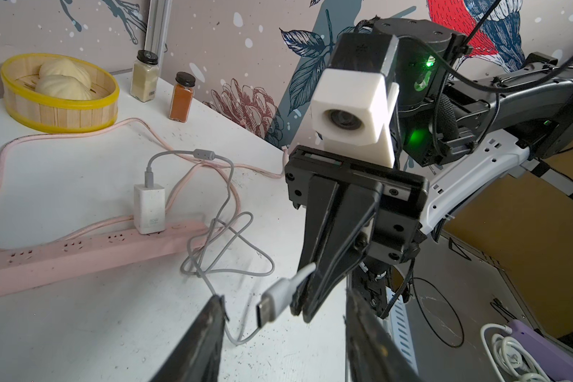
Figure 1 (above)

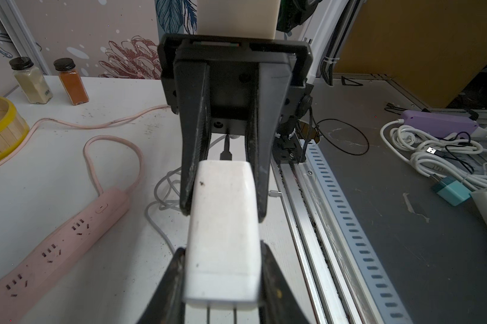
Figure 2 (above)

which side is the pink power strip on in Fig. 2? Left.
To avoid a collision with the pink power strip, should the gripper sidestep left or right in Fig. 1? Right.
